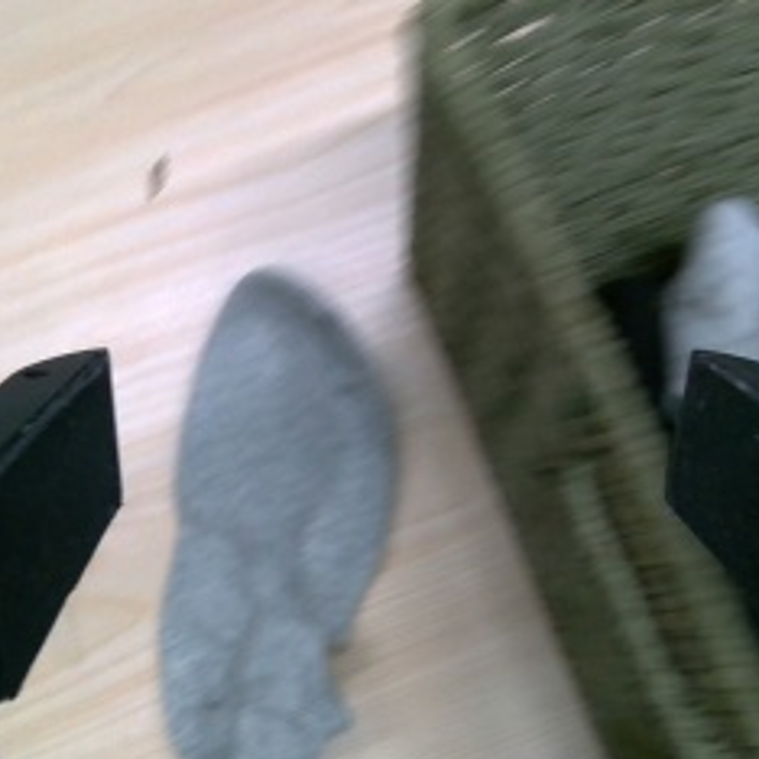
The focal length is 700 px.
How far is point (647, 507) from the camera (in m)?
0.115
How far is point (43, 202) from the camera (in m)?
0.262
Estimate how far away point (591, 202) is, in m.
0.243
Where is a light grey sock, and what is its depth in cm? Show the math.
Location: (287, 452)
Opposite edges: (183, 520), (383, 540)
Size in pixels = √((383 − 183)² + (540 − 520)²) = 201 px
Physical size ≈ 6.7 cm
Distance from the camera = focal length × physical size / size in pixels = 700 × 6.7 / 201 = 23.3 cm
